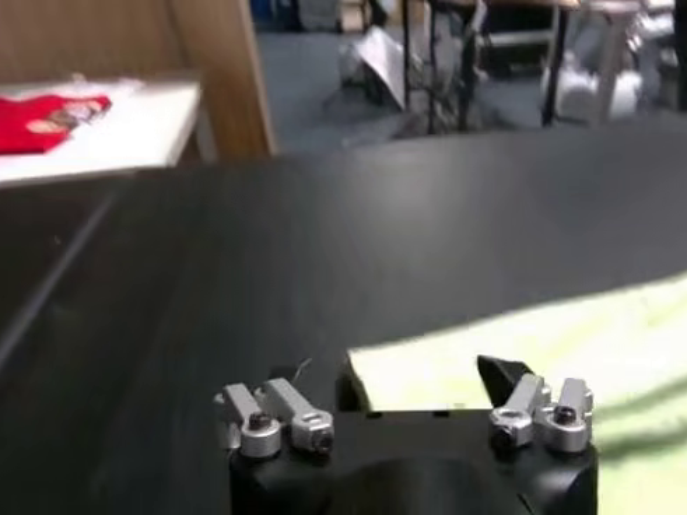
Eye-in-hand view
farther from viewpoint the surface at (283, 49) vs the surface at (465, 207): the surface at (283, 49)
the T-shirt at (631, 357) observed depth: 0.9 feet
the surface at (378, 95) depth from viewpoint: 11.0 feet
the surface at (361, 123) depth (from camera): 9.9 feet
